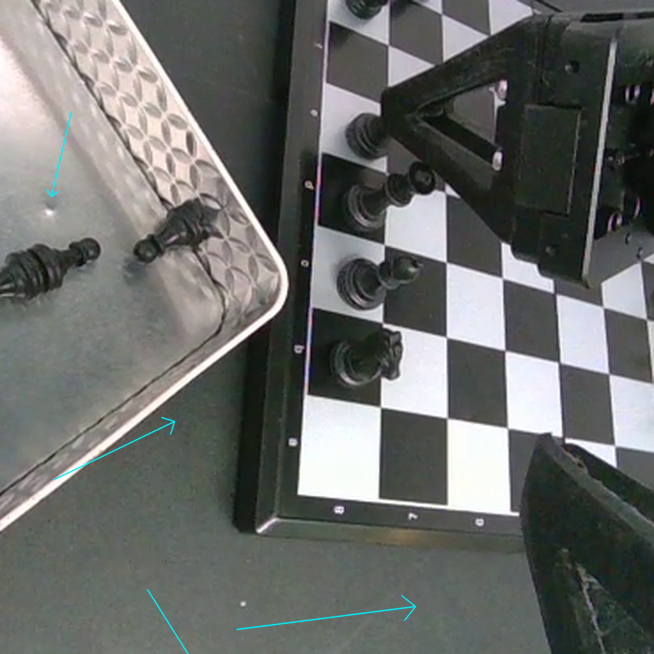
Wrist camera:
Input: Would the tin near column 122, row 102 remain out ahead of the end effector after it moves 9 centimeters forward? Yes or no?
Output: yes
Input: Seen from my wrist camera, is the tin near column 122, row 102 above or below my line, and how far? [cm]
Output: 1.1 up
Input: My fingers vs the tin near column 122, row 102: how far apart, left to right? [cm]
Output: 4.6 to the left
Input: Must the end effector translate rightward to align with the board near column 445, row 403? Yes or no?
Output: yes
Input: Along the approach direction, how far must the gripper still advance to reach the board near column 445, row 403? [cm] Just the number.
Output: 14.5
